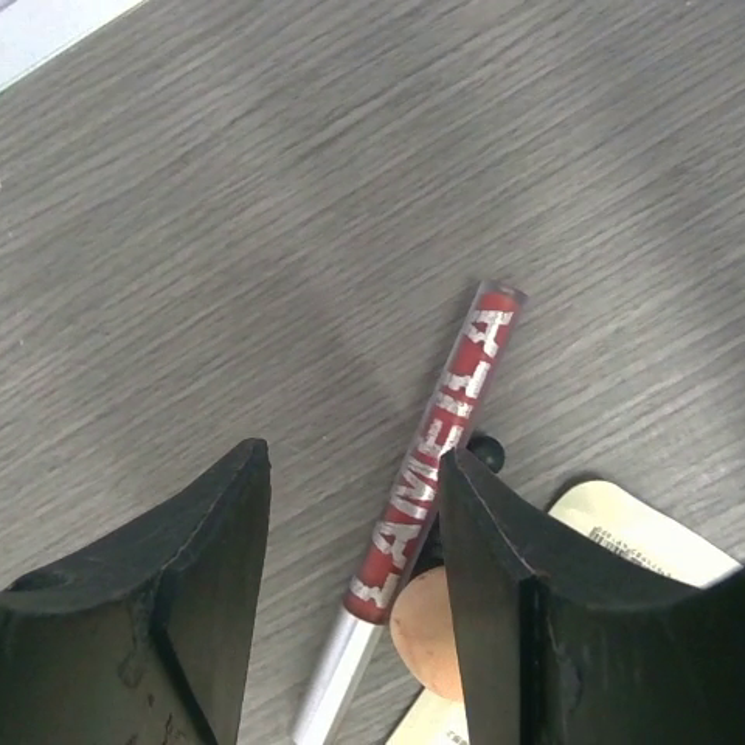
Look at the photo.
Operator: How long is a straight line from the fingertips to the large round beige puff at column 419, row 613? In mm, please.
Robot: About 45 millimetres.
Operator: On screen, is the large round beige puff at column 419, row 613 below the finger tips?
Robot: Yes.
